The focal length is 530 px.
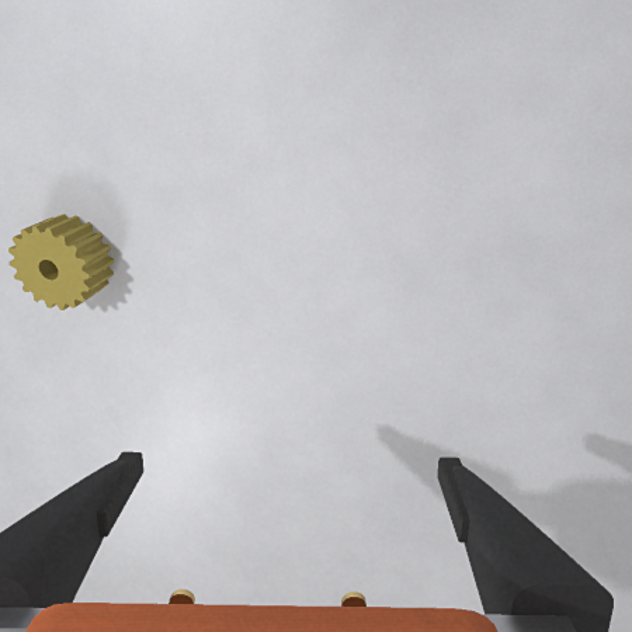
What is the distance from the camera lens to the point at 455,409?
0.902 ft

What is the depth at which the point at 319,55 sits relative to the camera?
21.5 centimetres

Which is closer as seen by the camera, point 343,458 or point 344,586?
point 343,458

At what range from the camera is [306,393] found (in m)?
0.29

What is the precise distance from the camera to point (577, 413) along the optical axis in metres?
0.26

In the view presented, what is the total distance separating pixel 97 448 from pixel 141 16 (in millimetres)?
256

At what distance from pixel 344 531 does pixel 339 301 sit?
0.16 meters

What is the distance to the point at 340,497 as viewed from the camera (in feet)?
1.05

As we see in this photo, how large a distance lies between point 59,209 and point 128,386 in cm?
10.8

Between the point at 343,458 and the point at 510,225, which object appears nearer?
the point at 510,225

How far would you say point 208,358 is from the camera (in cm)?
29.7

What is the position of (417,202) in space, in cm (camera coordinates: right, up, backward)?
(4.5, 5.0, -23.2)

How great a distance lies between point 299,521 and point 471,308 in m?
0.18

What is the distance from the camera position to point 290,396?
0.30 meters

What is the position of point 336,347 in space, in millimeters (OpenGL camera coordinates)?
(11, -16, -275)

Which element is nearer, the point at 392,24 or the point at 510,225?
the point at 392,24

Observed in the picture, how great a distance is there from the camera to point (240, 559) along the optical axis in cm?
36.7
